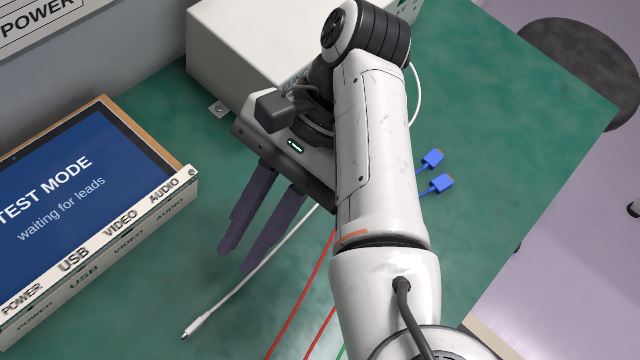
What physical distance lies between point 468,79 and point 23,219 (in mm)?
666

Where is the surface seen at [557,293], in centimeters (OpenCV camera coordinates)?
(68.8, 32.9, 169.8)

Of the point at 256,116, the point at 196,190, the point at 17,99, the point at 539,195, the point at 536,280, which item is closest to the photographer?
the point at 256,116

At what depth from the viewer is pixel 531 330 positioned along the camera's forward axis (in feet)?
5.323

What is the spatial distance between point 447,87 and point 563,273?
3.471ft

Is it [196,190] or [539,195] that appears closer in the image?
[196,190]

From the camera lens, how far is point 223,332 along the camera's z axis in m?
0.660

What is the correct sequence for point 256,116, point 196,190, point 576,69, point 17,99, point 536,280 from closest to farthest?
point 256,116 → point 17,99 → point 196,190 → point 576,69 → point 536,280

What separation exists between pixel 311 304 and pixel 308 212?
119mm

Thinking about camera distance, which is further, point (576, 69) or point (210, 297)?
point (576, 69)

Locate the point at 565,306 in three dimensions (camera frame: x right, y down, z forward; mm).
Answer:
(704, 363, 1682)

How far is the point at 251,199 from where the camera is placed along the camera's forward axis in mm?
580

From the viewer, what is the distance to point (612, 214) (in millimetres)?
1885

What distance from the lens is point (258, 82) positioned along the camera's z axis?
28.42 inches

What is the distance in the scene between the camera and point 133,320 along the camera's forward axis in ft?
2.123

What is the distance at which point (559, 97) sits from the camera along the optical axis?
95.6cm

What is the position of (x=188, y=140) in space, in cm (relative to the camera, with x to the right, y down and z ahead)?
(-17.4, -5.2, 77.7)

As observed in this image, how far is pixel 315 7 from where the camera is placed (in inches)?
30.65

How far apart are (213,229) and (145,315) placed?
0.129 metres

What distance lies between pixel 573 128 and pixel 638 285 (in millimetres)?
1085

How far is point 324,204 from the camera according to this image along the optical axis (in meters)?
0.533

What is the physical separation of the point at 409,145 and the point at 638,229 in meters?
1.747

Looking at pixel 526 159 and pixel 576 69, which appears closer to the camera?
pixel 526 159
